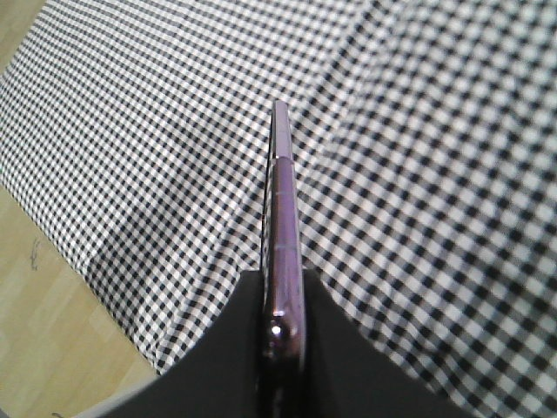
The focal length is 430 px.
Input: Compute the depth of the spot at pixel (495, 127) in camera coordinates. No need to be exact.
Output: 0.39 metres.
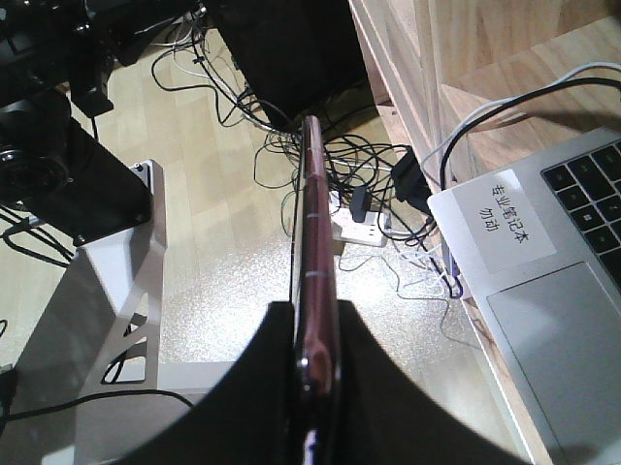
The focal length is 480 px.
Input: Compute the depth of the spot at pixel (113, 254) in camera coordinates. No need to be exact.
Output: 0.46 metres.
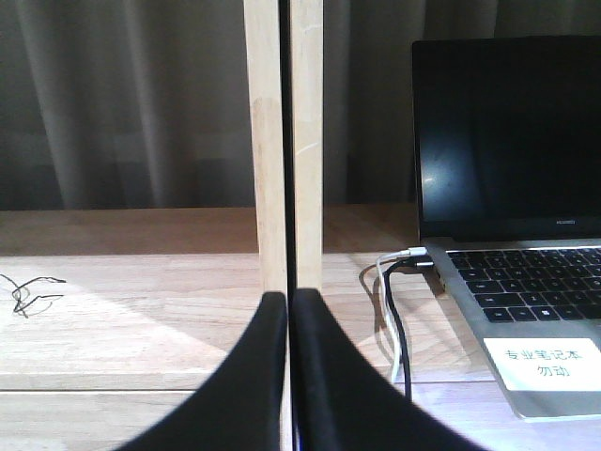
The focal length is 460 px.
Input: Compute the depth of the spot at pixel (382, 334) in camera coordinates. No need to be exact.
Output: 0.37 metres.
